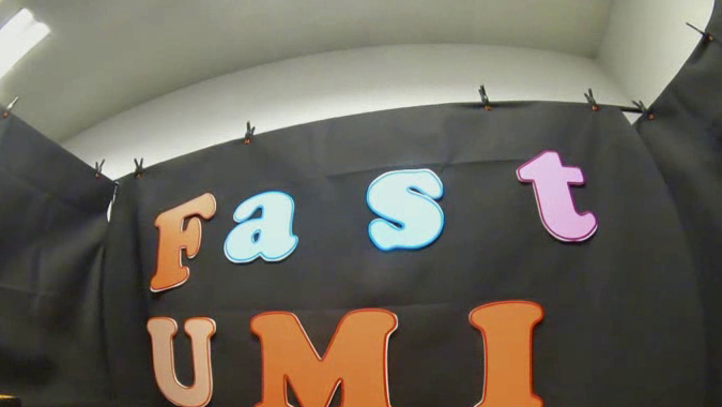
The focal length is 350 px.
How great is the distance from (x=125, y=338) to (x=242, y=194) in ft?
1.990

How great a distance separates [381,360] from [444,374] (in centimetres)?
13.8

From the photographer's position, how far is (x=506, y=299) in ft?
2.151

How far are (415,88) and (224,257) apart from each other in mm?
1295

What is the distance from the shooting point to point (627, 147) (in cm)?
81.0

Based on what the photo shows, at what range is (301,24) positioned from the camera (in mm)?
1781

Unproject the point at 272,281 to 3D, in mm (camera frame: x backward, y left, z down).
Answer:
(-788, 216, 207)

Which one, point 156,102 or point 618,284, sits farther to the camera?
point 156,102

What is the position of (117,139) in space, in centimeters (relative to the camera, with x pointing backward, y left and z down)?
(-192.5, 166.5, -62.8)

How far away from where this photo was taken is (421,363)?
2.036 ft

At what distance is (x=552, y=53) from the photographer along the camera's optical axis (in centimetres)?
199.4

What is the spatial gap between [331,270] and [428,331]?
0.272 m

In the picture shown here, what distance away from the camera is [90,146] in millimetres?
1998

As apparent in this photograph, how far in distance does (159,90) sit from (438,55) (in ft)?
5.919

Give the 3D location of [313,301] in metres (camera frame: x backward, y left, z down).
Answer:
(-0.738, 0.107, 0.248)

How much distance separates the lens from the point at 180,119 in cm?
180.9

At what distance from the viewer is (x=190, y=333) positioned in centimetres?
75.6

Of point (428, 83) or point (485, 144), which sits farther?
point (428, 83)

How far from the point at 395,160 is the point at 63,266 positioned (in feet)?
3.283

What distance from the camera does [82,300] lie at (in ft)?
2.362

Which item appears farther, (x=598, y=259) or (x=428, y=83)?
(x=428, y=83)

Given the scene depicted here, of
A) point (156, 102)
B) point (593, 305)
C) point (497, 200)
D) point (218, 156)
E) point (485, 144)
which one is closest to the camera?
point (593, 305)

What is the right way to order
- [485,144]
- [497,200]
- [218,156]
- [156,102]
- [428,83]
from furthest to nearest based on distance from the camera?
[156,102], [428,83], [218,156], [485,144], [497,200]
